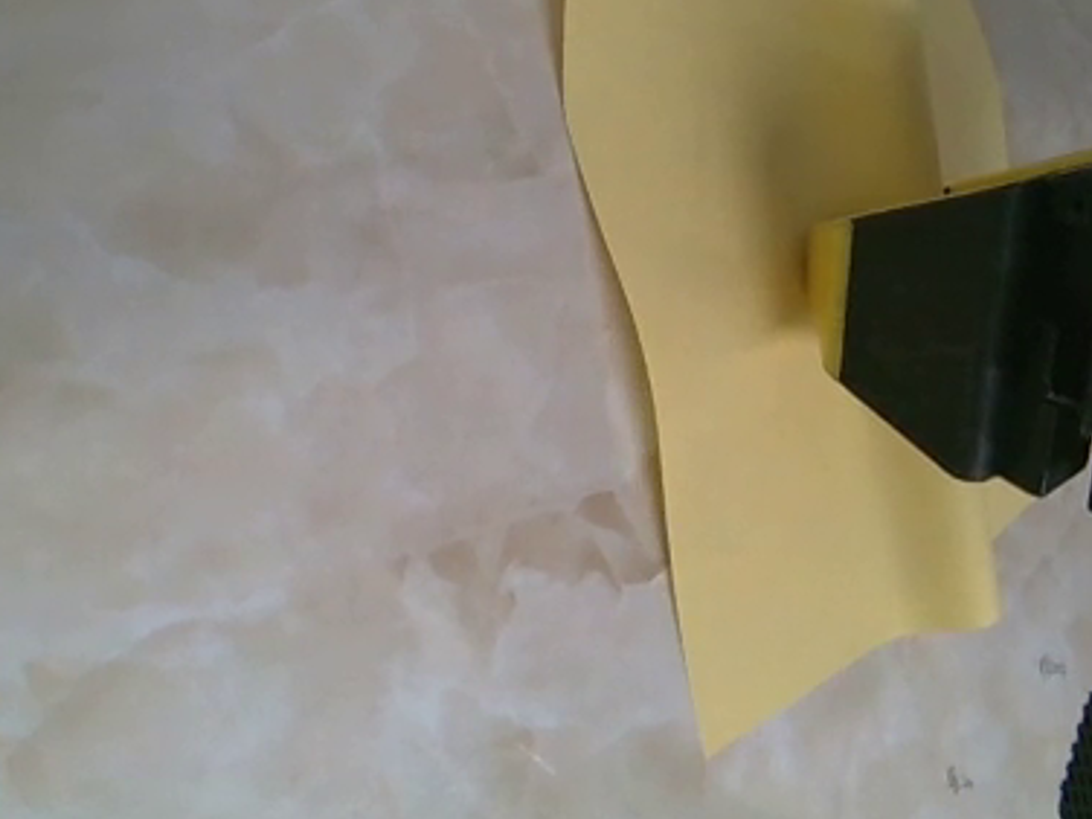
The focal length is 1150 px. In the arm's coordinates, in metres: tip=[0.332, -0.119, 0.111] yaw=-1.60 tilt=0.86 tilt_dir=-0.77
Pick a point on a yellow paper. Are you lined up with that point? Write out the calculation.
Yellow paper: at (782, 74)
Spot straight below the gripper: (104, 622)
Gap right in the image ≈ 0.155 m
Gap up in the image ≈ 0.119 m
Image right, in the arm's axes = (cos(yaw), sin(yaw)) = (cos(-1.60), sin(-1.60)) = (-0.029, -1.000)
Image up, in the arm's axes = (-sin(yaw), cos(yaw)) = (1.000, -0.029)
Move = gap right · image right + gap up · image up = 0.155 · (-0.029, -1.000) + 0.119 · (1.000, -0.029) = (0.115, -0.158) m
New position = tip + move = (0.332, -0.119) + (0.115, -0.158) = (0.447, -0.277) m
Distance to move = √(0.115² + (-0.158)²) = 0.195 m
Lined up (within 0.02 m)? 0.195 ≥ 0.02, so no
